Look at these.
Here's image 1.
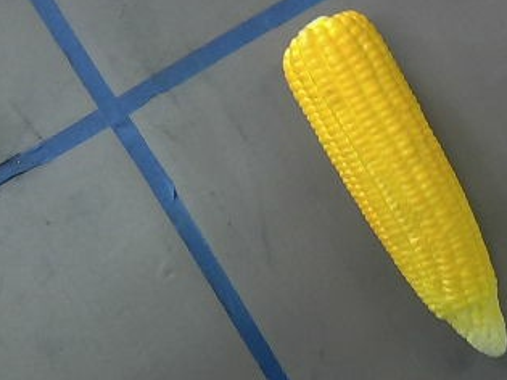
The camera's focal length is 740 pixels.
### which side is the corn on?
Right.

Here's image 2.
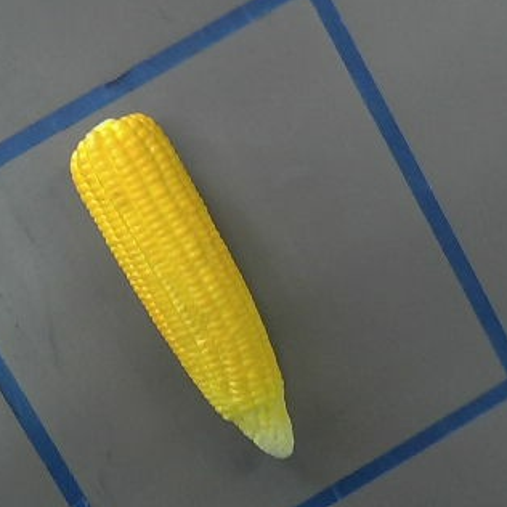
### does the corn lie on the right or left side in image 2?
Left.

